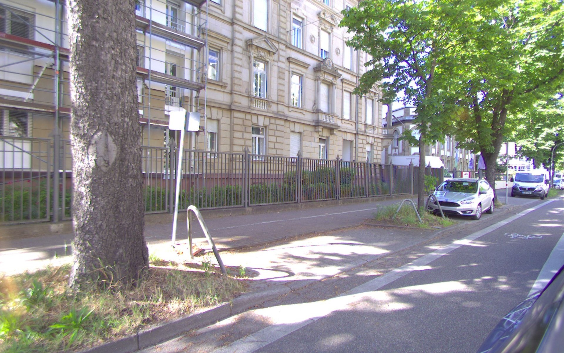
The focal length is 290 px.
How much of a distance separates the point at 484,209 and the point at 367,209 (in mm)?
4192

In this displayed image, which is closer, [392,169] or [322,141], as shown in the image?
[392,169]

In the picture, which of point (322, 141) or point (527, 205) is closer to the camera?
point (527, 205)

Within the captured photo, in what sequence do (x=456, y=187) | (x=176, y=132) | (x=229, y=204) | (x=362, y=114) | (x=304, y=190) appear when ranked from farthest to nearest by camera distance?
(x=362, y=114)
(x=176, y=132)
(x=456, y=187)
(x=304, y=190)
(x=229, y=204)

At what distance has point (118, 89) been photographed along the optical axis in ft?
10.1

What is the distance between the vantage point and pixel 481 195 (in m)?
11.1

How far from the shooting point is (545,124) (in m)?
26.2

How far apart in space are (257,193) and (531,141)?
2859 cm

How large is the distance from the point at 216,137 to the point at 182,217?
27.8 feet

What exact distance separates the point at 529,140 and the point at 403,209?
2555 cm

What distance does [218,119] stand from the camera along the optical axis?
51.9ft

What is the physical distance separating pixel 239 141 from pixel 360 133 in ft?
40.4

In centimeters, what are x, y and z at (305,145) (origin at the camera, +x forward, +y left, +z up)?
(2032, -192, 184)

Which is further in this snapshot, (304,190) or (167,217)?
(304,190)

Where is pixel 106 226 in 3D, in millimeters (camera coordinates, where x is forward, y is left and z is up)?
(6886, 4046, -1217)

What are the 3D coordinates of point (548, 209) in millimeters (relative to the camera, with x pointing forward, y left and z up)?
(13797, -12788, -1648)

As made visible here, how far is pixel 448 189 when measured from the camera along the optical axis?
11687 millimetres

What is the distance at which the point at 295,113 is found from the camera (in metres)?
19.7

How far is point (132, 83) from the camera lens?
3.19 meters

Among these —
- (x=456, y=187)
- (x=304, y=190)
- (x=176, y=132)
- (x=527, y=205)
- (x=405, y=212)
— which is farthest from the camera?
(x=527, y=205)

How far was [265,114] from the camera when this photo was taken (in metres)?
17.6

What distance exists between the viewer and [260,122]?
56.9 feet

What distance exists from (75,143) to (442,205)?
38.1 ft
